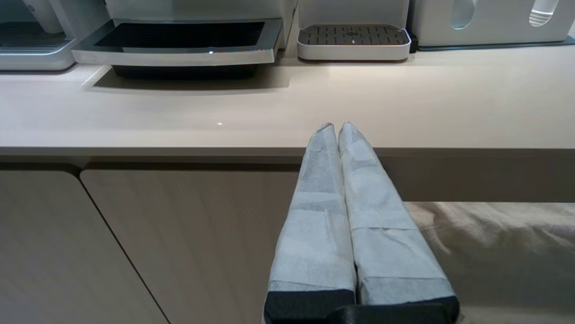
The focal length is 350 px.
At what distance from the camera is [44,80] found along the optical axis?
0.592 metres

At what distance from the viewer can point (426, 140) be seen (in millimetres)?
421

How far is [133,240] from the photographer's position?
22.55 inches

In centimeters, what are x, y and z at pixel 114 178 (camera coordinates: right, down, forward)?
(-22.8, 2.2, 47.8)

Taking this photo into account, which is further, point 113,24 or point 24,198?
point 113,24

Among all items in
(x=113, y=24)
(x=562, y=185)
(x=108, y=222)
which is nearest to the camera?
(x=562, y=185)

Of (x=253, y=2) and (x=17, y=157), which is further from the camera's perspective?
(x=253, y=2)

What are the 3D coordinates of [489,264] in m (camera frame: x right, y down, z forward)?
(0.431, 0.219, 0.729)

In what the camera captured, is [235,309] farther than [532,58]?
Yes

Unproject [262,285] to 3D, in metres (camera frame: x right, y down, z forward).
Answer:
(-0.044, 0.222, 0.640)

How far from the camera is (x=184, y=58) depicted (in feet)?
1.656

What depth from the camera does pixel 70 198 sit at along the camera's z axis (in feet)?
1.698

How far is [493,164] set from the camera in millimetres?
420

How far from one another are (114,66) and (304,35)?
1.013 feet

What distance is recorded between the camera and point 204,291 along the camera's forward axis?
0.670m

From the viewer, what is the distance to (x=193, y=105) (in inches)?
19.97

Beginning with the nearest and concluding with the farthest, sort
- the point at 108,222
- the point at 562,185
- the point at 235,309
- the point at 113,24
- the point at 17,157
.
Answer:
the point at 562,185 < the point at 17,157 < the point at 108,222 < the point at 113,24 < the point at 235,309

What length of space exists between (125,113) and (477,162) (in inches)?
18.58

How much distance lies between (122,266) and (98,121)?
0.913ft

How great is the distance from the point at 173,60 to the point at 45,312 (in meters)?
0.639

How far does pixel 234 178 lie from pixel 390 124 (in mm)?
213

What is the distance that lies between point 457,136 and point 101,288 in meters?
0.678

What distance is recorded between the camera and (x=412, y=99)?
1.613 feet
